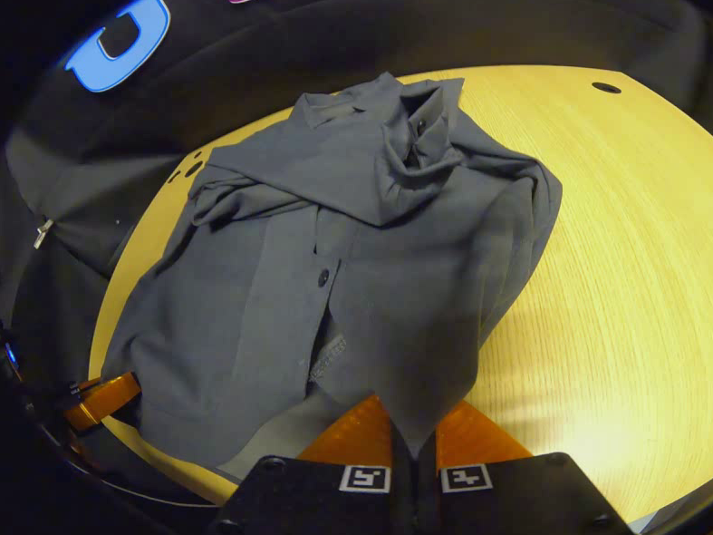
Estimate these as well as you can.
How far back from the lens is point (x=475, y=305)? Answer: About 154 mm.
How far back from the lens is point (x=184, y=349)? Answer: About 241 mm.
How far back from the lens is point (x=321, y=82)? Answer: About 463 mm.
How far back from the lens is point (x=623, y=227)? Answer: About 155 mm.
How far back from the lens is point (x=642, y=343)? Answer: About 111 mm.
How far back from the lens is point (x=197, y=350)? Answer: About 237 mm.
